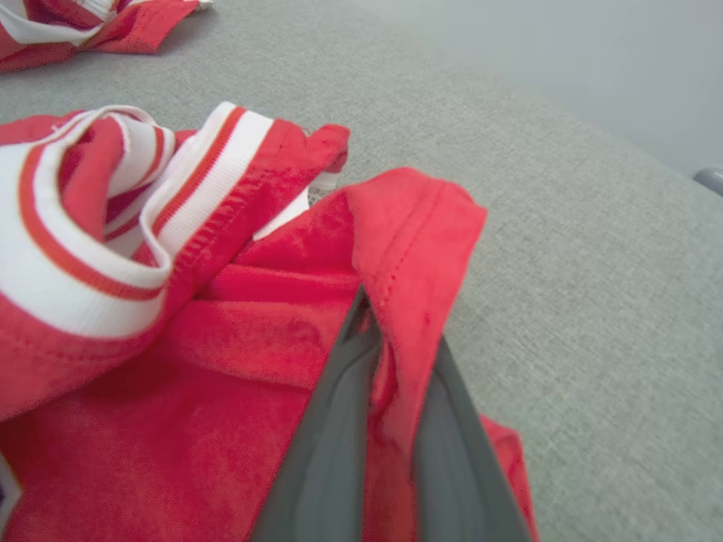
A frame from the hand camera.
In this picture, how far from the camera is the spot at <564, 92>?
48.2 centimetres
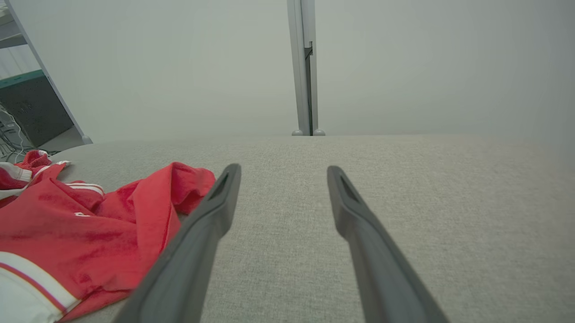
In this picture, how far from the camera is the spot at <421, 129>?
62.8 centimetres
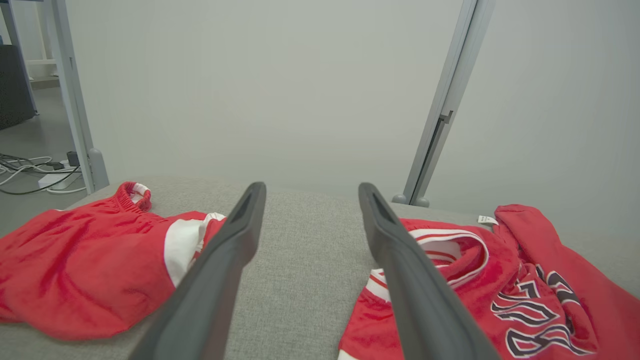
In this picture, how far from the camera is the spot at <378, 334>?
19.9 centimetres
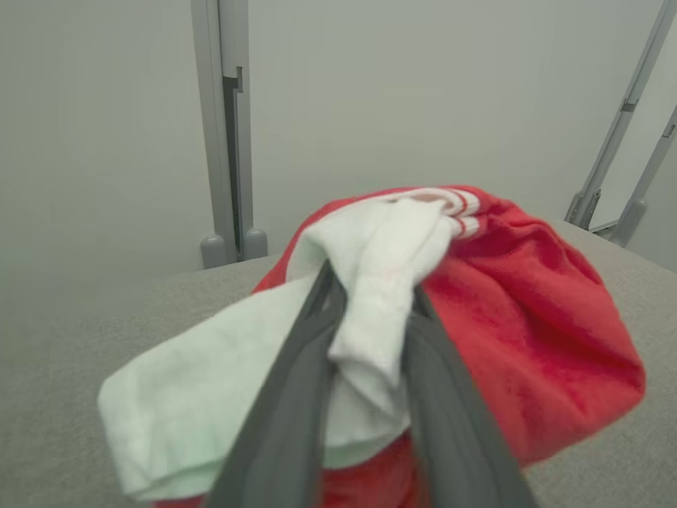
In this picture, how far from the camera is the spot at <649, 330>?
29.5 centimetres
